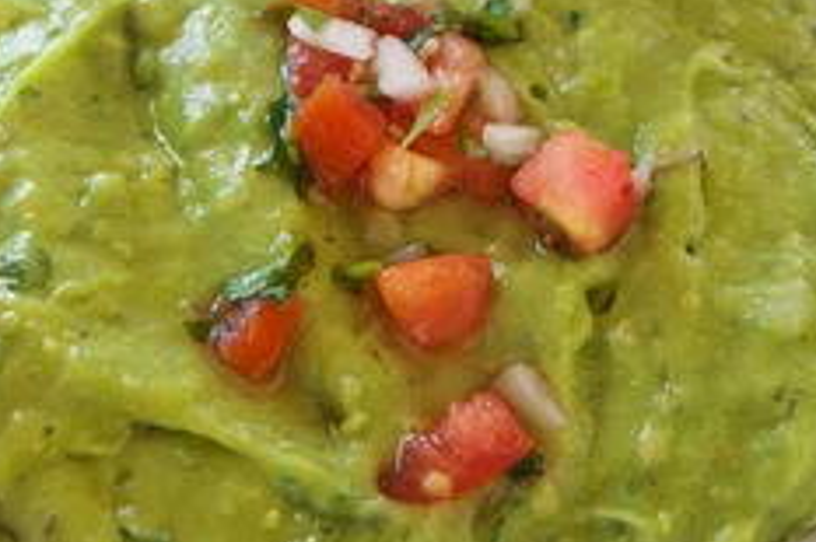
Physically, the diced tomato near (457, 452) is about 1.7 cm in length.
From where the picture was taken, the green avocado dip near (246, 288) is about 36.4 cm away.
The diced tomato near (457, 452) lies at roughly 35.2 cm from the camera.
